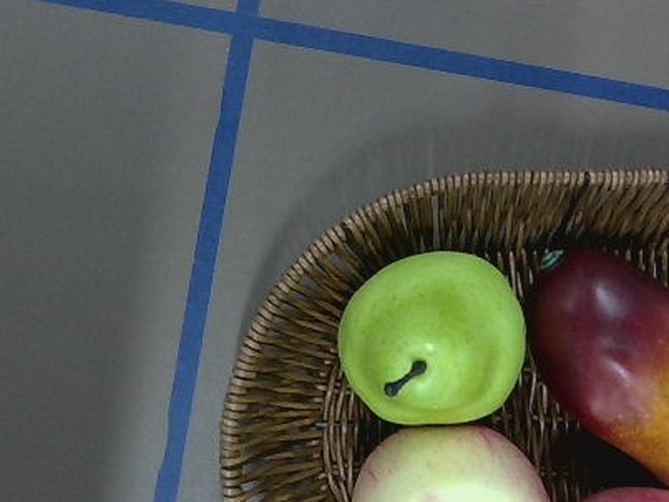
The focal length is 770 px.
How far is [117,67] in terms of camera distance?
34.2cm

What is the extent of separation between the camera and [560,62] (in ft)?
1.172

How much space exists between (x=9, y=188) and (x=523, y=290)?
0.768 feet

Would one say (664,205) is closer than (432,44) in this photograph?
Yes

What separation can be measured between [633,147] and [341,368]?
0.173 meters

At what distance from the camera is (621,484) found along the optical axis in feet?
1.115

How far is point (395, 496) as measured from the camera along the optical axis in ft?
0.971

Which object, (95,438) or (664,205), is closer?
(664,205)

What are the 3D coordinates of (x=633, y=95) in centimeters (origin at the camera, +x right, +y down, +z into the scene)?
(14.1, -7.3, 36.0)

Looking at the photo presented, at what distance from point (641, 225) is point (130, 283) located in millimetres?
227

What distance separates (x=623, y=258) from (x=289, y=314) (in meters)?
0.153

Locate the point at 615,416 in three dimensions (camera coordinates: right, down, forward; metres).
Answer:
(0.109, 0.064, 0.301)

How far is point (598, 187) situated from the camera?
1.013 ft

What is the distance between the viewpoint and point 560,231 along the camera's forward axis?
0.333 m

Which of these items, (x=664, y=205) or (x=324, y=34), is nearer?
(x=664, y=205)

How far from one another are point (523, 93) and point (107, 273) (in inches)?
8.25

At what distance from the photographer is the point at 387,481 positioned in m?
0.300

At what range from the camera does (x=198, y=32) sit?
0.344m

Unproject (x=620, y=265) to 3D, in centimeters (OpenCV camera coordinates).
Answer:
(11.6, 0.6, 31.3)

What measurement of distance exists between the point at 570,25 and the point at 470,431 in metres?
0.193

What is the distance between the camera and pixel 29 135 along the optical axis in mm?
341
